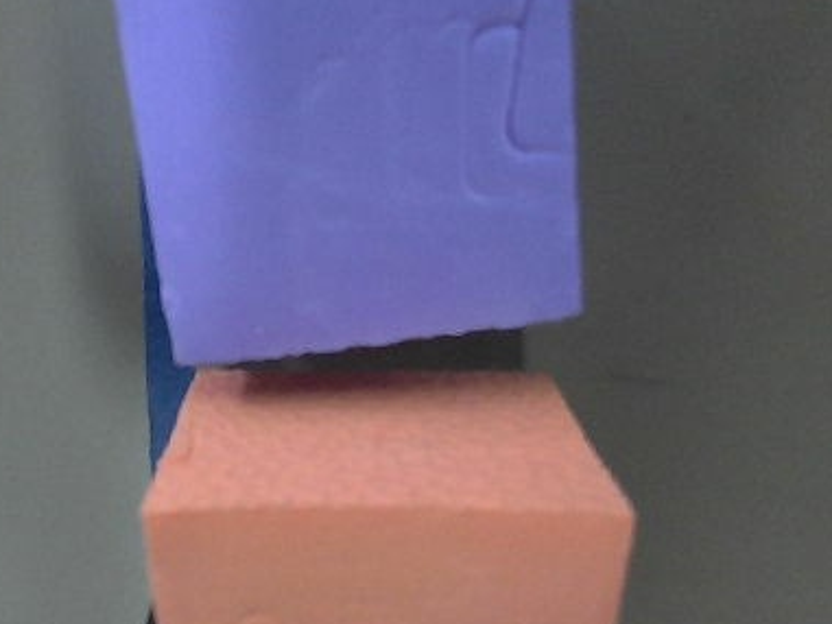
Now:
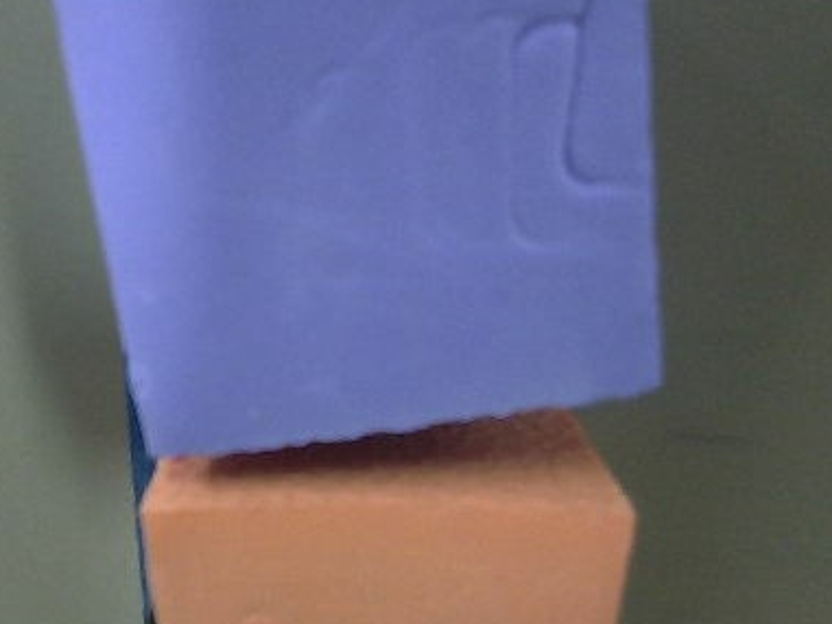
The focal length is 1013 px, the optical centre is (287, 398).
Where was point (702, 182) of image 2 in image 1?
[638, 163]
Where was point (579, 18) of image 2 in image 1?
[519, 23]
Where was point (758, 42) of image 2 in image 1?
[688, 46]
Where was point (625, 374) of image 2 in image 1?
[550, 302]
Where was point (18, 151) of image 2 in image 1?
[61, 123]
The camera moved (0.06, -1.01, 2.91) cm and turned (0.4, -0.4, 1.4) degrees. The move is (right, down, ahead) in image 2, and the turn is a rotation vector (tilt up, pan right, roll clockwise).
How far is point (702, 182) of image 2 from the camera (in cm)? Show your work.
Match in image 1: (638, 163)
Lens distortion: small
With the camera's turn undone = (638, 163) rotated by (-0.4, 0.4, -1.4) degrees = (640, 161)
Disparity in x = 640 - 702 = -62 px
Pixels from centre = 640 - 287 = 353 px
Depth = (focal length * move right - pixels from centre * move ahead) / disparity = (1013 * 0.06 - 353 * 2.91) / (-62) = (60.78 - 1027.23) / (-62) = -966.45 / (-62) = 15.6 cm
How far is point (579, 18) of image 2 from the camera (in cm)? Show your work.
Match in image 1: (519, 23)
Lens distortion: small
With the camera's turn undone = (519, 23) rotated by (-0.4, 0.4, -1.4) degrees = (517, 25)
Disparity in x = 517 - 579 = -62 px
Pixels from centre = 517 - 287 = 230 px
Depth = (focal length * move right - pixels from centre * move ahead) / disparity = (1013 * 0.06 - 230 * 2.91) / (-62) = (60.78 - 669.3) / (-62) = -608.52 / (-62) = 9.8 cm
